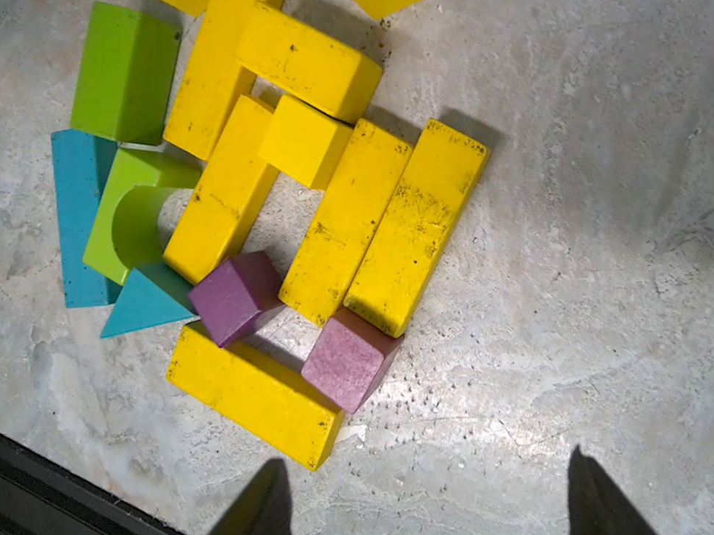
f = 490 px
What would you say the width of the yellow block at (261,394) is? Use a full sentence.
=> The span of the yellow block at (261,394) from edge to edge is 3.4 cm.
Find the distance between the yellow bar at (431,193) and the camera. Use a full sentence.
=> The distance between the lens and the yellow bar at (431,193) is 22.1 cm.
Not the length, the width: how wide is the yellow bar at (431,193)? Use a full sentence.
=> The yellow bar at (431,193) is approximately 3.1 cm in width.
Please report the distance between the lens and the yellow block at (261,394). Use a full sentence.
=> By my estimate, the yellow block at (261,394) is 24.1 cm from the camera.
